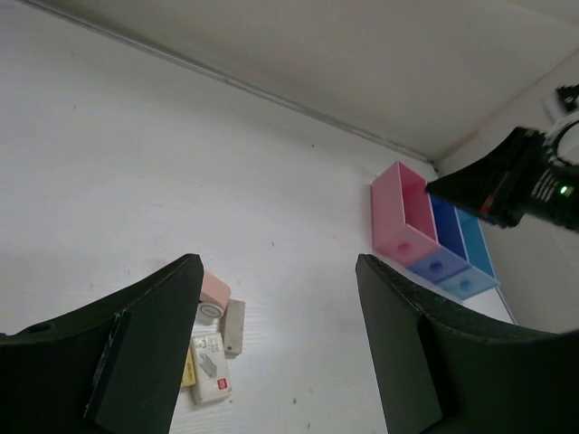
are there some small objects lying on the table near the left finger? yes, a few small block-like things are lying there.
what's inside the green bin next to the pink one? there's no green bin, it's blue
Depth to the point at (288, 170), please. approximately 55.4 cm
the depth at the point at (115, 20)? approximately 51.7 cm
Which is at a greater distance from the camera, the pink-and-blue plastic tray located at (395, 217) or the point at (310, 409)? the pink-and-blue plastic tray located at (395, 217)
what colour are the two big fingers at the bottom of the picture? they're black.
